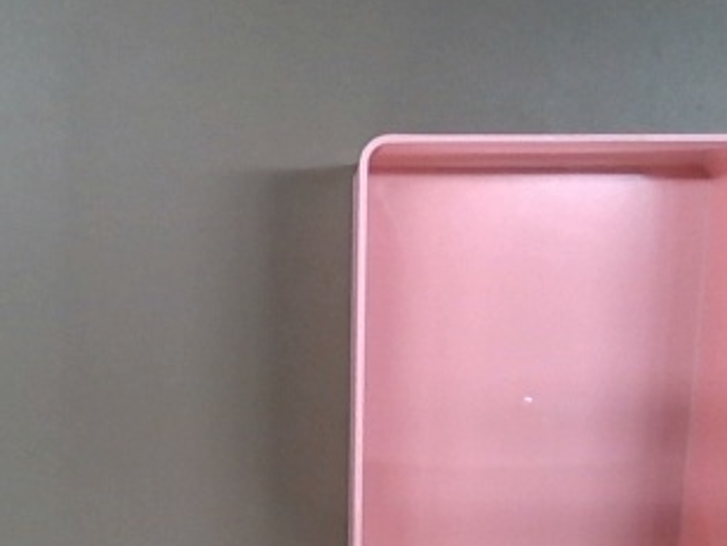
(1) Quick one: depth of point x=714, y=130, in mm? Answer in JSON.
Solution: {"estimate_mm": 600}
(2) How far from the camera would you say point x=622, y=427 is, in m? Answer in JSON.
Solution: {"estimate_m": 0.605}
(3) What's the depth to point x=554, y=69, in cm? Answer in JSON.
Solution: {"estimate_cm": 58.3}
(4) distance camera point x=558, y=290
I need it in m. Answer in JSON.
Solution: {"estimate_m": 0.592}
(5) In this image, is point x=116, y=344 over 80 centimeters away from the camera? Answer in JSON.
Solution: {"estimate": false}
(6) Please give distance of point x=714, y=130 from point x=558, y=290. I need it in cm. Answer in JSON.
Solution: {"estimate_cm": 13.5}
